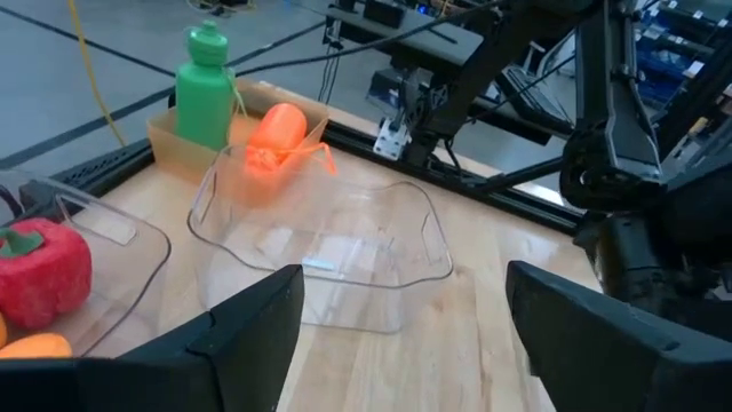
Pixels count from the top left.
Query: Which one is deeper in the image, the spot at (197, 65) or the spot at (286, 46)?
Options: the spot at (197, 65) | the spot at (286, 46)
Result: the spot at (286, 46)
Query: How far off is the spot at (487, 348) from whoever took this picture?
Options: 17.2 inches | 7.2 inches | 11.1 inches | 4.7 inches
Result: 17.2 inches
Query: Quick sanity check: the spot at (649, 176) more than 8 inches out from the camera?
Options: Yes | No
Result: Yes
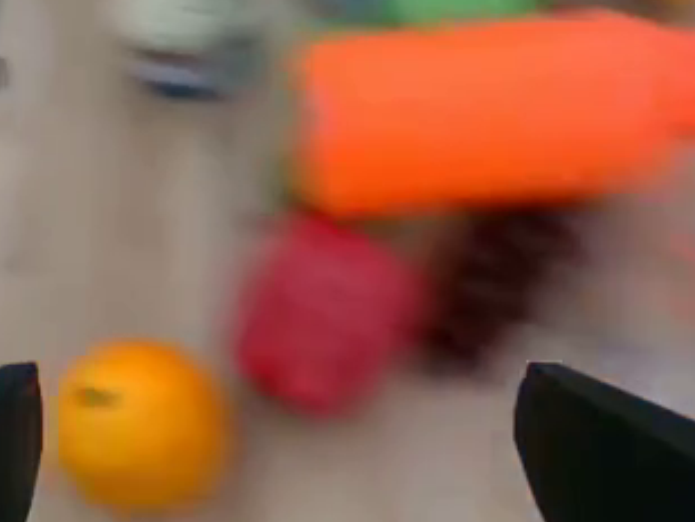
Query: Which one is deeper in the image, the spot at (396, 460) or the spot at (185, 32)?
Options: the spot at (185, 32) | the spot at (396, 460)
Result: the spot at (185, 32)
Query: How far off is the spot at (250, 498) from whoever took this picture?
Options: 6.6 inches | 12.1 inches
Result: 12.1 inches
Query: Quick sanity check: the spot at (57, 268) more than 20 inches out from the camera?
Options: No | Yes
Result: No
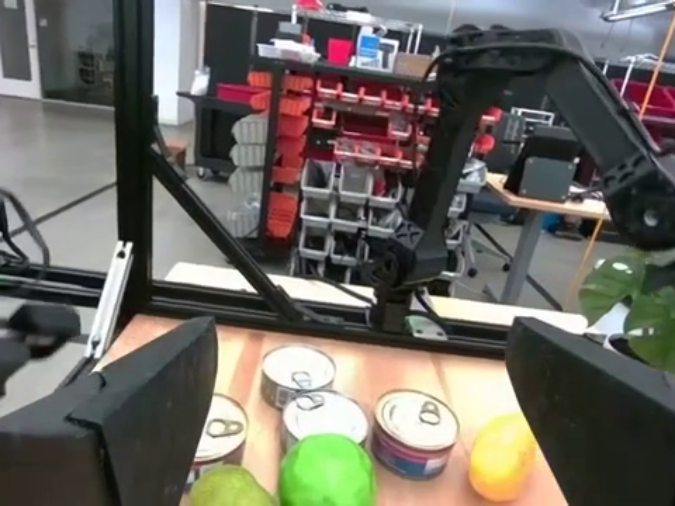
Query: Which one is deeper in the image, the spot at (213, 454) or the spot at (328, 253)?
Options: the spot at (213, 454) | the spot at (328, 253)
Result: the spot at (328, 253)
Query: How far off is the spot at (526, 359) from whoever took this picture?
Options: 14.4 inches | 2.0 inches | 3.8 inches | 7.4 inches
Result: 3.8 inches
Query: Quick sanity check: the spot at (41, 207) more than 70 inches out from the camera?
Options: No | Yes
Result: Yes
